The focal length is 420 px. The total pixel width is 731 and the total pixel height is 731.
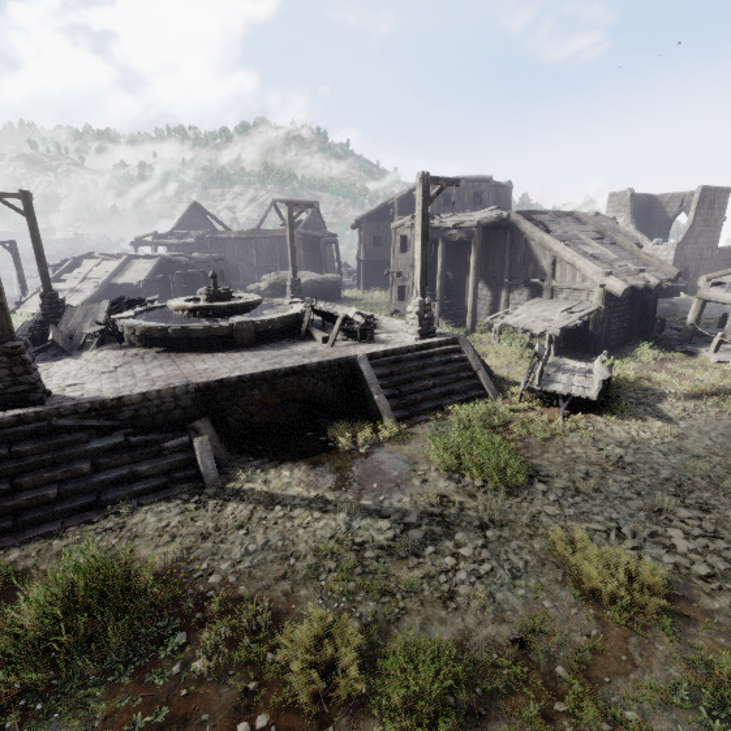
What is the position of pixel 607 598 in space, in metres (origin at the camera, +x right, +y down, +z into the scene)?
(3.11, 2.99, 5.28)

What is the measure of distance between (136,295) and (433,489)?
29596mm

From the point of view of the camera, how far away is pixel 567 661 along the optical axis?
15.1ft

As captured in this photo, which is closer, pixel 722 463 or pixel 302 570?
pixel 302 570

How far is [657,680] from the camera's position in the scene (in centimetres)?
438

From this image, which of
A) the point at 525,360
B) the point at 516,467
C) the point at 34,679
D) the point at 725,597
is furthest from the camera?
the point at 525,360

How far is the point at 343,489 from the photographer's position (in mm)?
7881

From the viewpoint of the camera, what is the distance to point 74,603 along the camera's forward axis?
522cm

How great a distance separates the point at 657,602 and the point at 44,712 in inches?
269

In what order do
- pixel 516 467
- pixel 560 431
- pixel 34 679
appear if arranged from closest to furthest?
1. pixel 34 679
2. pixel 516 467
3. pixel 560 431

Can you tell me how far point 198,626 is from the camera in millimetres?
5111

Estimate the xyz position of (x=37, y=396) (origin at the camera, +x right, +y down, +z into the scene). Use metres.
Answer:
(-6.30, 0.60, 8.05)

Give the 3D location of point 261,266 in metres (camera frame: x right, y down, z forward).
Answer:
(-10.06, -9.58, 40.50)

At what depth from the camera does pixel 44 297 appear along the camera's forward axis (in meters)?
15.8

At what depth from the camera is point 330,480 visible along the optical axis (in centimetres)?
819

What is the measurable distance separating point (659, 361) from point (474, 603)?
14.6 m

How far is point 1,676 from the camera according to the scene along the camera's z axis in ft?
13.6

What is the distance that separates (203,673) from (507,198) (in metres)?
35.6

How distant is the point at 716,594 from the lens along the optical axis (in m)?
5.41

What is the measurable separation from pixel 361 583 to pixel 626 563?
3655 millimetres

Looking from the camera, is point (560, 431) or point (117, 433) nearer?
point (117, 433)

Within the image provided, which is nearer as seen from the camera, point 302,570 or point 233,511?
point 302,570

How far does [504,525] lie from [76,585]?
6122mm
